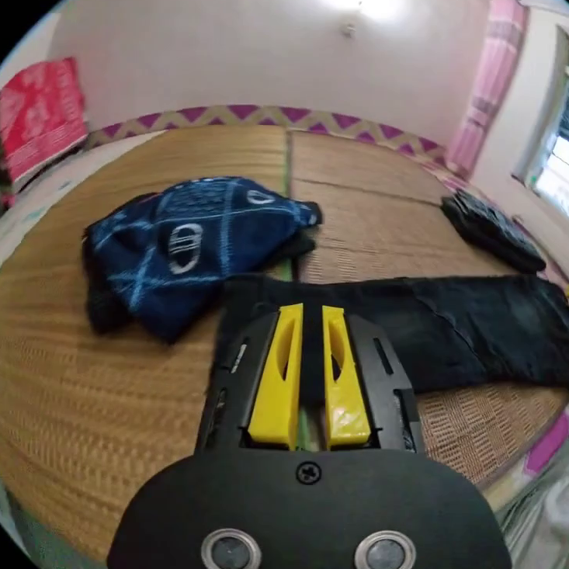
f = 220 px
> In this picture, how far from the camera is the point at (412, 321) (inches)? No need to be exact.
The depth of the point at (412, 321) is 13 inches.
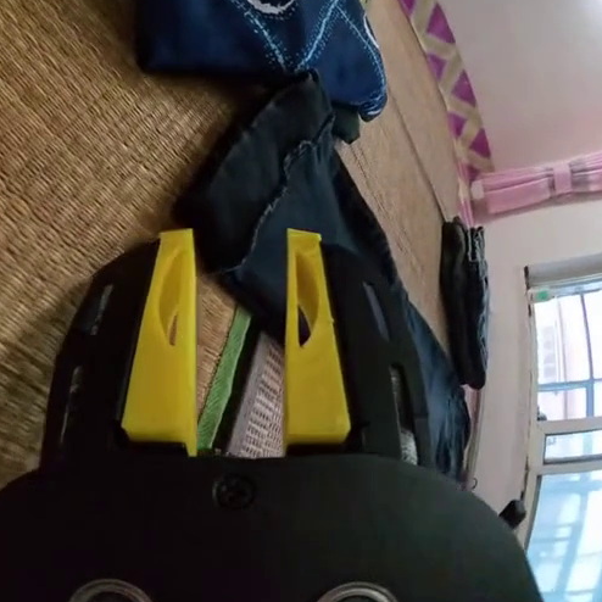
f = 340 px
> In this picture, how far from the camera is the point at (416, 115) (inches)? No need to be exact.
The depth of the point at (416, 115) is 38 inches.
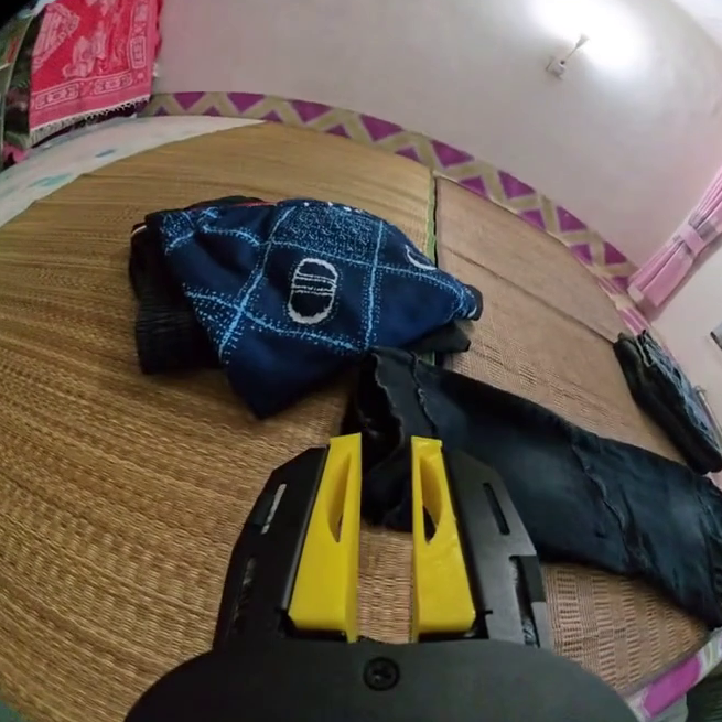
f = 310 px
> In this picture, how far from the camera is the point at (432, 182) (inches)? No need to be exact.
The depth of the point at (432, 182) is 58 inches.
